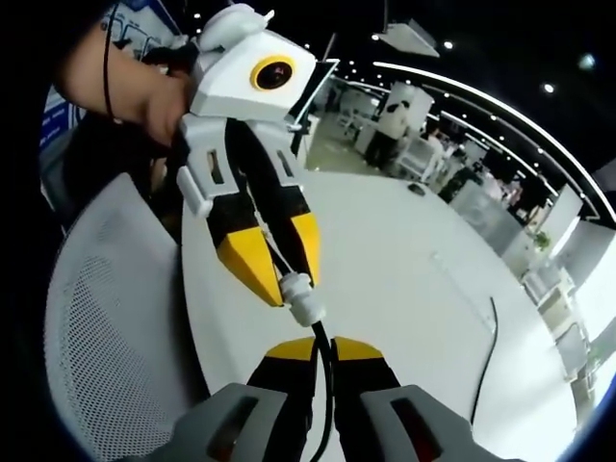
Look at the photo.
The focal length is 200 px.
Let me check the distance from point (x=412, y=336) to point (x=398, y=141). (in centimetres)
About 335.4 centimetres.

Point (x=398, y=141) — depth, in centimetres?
About 288.0 centimetres.

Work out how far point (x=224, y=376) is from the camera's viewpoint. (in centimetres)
About 18.2 centimetres.

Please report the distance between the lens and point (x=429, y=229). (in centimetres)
About 63.3 centimetres.

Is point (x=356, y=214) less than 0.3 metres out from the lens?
No.

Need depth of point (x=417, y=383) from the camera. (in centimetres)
About 22.8 centimetres.

